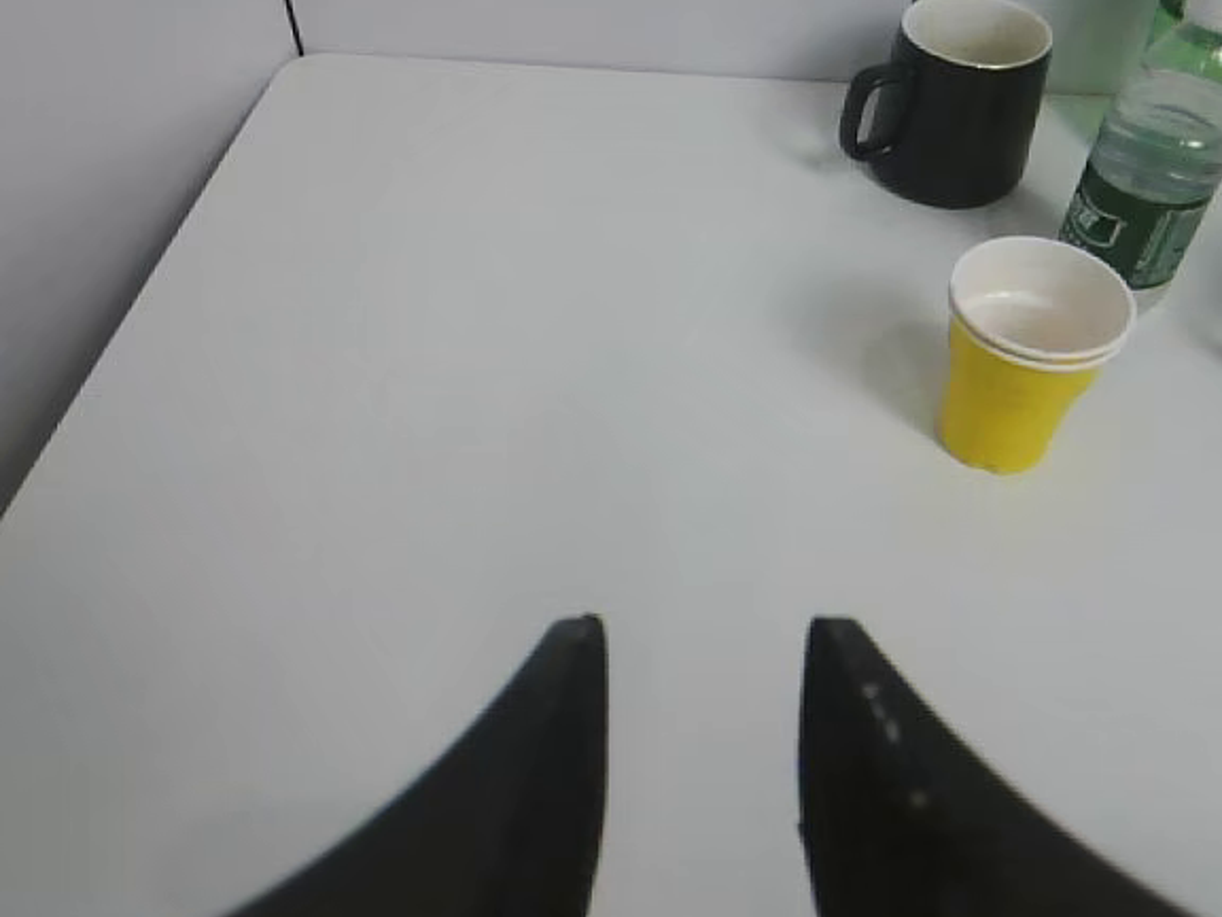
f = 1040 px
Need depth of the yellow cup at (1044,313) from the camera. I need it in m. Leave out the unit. 0.438
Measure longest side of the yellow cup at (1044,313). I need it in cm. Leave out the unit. 9.7
